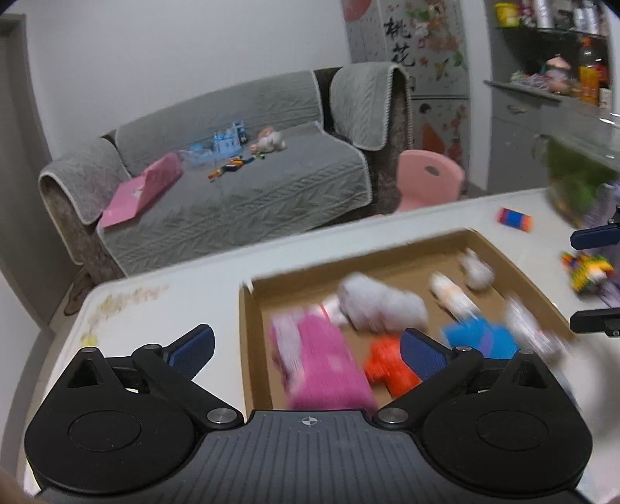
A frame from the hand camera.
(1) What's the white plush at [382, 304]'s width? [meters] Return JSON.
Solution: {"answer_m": 0.051}
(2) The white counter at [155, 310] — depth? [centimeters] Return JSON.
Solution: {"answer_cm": 40.1}
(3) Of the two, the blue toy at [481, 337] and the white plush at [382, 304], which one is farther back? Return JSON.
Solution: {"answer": "white plush"}
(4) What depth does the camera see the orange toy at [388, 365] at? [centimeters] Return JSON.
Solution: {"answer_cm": 24.2}
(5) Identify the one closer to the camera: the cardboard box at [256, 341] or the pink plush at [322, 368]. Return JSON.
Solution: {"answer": "pink plush"}
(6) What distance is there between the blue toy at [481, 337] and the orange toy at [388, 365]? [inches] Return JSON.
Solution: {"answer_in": 3.6}
